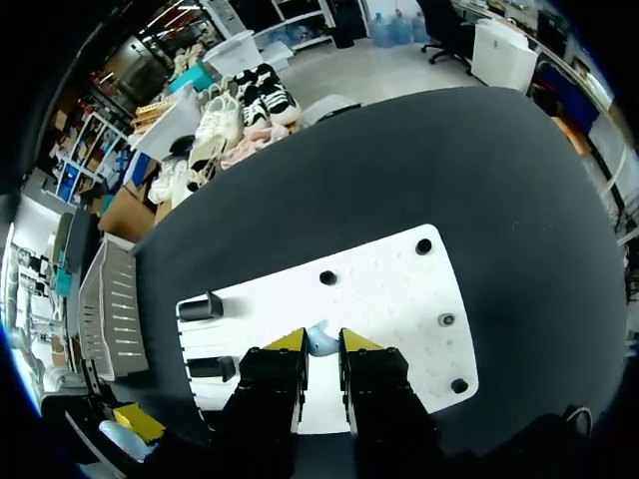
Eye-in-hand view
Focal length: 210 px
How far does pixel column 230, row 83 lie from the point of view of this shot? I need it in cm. 70.8
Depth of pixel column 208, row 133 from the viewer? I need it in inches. 23.7
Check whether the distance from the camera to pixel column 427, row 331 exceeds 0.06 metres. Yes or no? yes
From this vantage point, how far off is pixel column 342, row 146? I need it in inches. 8.6
